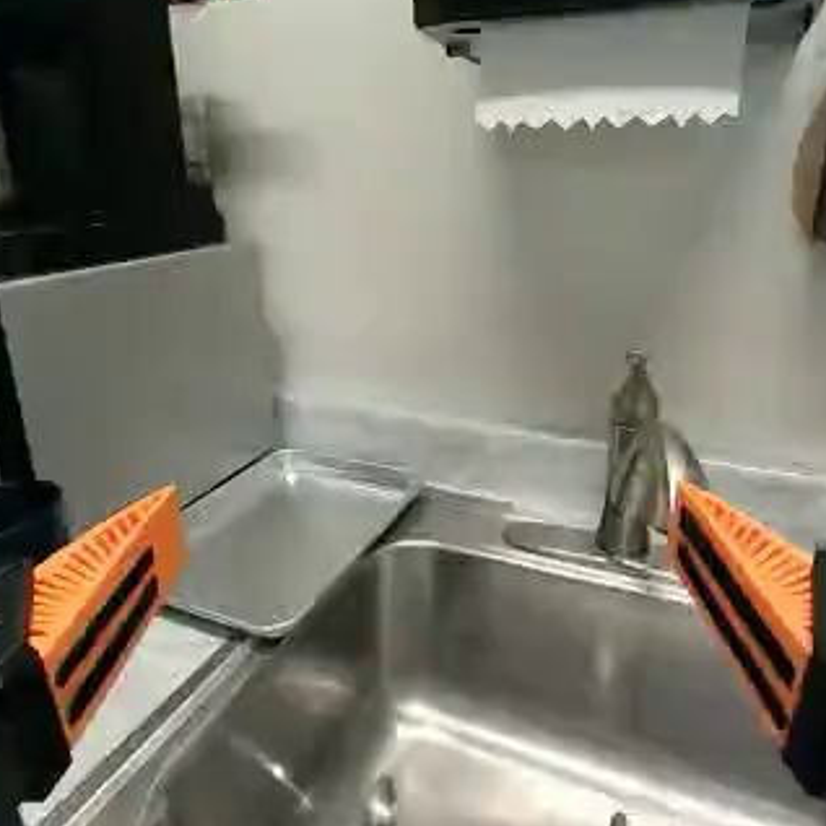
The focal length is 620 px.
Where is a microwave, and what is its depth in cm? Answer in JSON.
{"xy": [118, 380], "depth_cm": 61.9}
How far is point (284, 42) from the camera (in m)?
0.778
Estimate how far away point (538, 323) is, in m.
0.754
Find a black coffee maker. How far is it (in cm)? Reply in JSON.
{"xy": [9, 102], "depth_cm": 60.7}
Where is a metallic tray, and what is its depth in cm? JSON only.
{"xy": [284, 528], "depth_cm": 73.9}
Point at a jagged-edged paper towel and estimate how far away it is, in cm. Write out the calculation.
Pixel: (666, 63)
Endpoints: (479, 71), (742, 62)
Size in pixels = sqrt((742 - 479)^2 + (71 - 62)^2) = 263 px
True size ≈ 19.9 cm
Distance from the camera = focal length * true size / size in pixels = 620 * 19.9 / 263 = 46.9 cm
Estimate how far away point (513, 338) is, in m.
0.773
